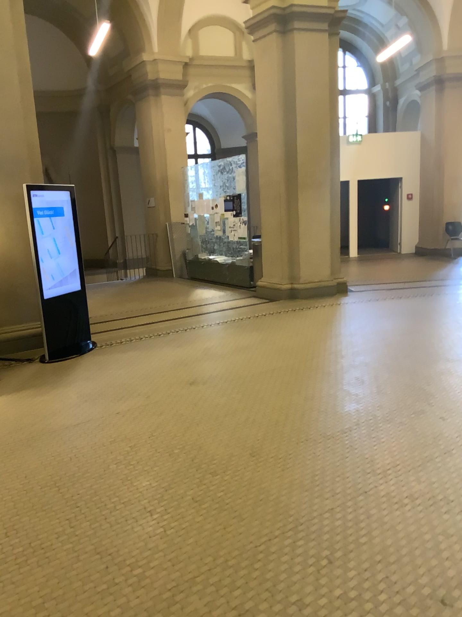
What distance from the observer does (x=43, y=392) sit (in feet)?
14.3

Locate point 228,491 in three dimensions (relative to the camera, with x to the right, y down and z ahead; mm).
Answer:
(-7, 1013, 2717)

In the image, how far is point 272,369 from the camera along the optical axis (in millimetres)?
4695

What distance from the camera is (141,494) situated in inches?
108

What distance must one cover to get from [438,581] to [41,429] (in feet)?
8.93

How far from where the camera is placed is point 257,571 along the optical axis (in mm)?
2121

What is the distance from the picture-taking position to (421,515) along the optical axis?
2.43 m

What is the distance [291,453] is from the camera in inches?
122

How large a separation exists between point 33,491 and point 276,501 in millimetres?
1345

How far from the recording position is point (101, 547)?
232 cm

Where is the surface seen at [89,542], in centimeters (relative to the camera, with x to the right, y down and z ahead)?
(-65, 111, 236)

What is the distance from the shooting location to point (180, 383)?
4426 millimetres

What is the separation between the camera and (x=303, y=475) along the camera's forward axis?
2844 mm

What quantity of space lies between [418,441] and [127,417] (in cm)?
203

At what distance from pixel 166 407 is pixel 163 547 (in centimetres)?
166

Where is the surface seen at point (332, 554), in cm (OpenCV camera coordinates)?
(44, 109, 219)
